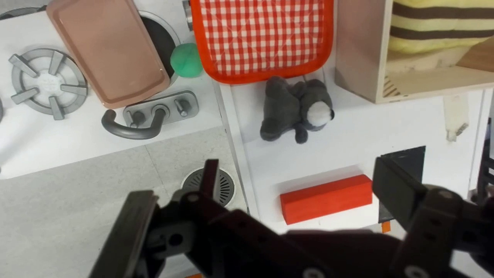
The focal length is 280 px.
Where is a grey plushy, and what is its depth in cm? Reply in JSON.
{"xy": [279, 106], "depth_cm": 21.9}
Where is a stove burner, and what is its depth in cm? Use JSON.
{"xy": [48, 82], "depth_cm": 55.2}
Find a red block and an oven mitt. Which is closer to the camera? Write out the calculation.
Red block: pixel (328, 199), depth ≈ 27.6 cm
Oven mitt: pixel (262, 36), depth ≈ 21.8 cm
Depths: 21.8 < 27.6
Closer to the camera: oven mitt
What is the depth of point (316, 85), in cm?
23.3
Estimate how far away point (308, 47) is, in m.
0.23
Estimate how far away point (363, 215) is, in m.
0.31
